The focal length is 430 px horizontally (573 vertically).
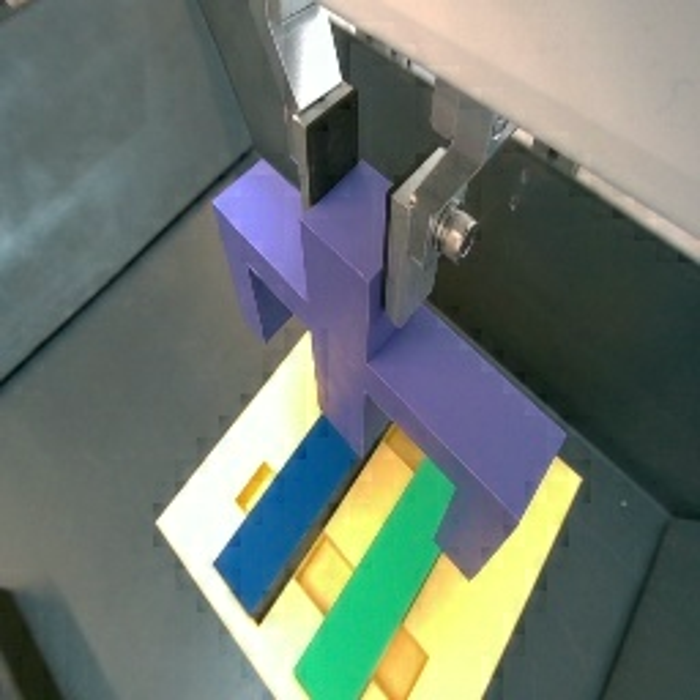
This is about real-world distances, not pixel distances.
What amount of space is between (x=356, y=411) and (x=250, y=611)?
139 millimetres

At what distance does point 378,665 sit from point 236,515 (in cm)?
12.7

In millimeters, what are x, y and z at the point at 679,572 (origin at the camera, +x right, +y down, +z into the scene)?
(259, 129, 325)

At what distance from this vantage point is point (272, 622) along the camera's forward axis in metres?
0.289

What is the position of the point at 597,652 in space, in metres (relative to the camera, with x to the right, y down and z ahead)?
(0.196, 0.175, 0.325)

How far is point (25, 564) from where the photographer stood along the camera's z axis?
36.0 centimetres

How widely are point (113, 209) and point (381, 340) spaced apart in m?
0.421

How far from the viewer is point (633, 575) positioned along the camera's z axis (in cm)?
34.4

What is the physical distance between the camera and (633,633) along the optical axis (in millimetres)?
319

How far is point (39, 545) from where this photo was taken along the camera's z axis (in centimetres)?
36.5

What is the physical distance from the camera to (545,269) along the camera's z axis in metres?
0.335

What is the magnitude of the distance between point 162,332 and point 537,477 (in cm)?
39.7

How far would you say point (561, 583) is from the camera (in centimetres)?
34.3

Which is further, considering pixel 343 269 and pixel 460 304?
pixel 460 304

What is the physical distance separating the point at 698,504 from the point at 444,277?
25.0cm

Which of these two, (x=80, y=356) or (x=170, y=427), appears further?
(x=80, y=356)

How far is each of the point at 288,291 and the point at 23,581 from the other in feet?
1.116

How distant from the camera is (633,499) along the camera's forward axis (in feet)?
1.205

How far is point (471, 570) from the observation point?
196mm

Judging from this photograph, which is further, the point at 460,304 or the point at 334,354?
the point at 460,304

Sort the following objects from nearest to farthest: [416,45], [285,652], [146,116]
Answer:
[416,45], [285,652], [146,116]

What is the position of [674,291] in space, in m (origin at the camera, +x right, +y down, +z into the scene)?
(0.212, -0.028, 0.270)

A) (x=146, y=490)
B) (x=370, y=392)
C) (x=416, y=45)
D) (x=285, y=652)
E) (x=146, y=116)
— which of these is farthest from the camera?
(x=146, y=116)
